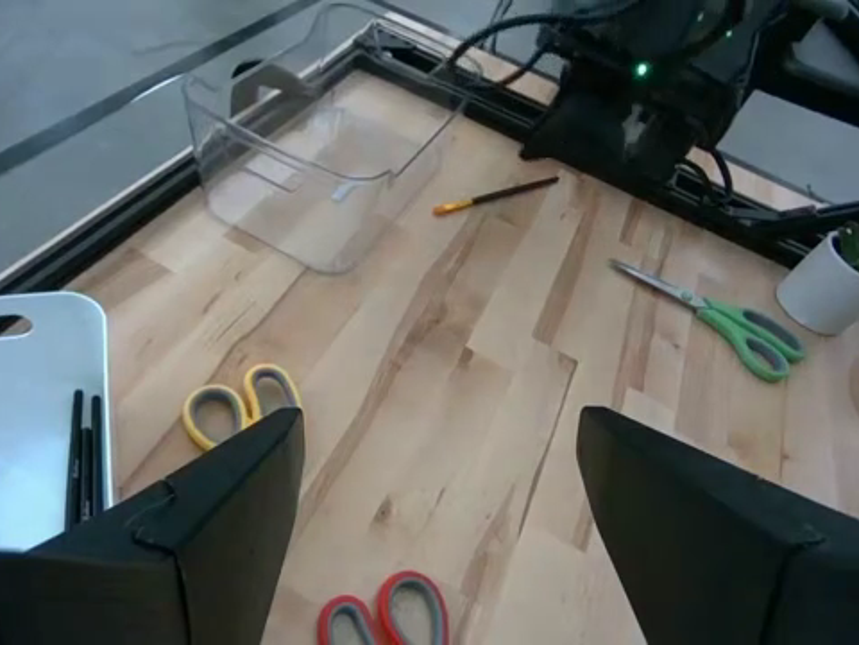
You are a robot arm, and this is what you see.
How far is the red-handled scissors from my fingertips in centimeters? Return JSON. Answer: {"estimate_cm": 25.1}
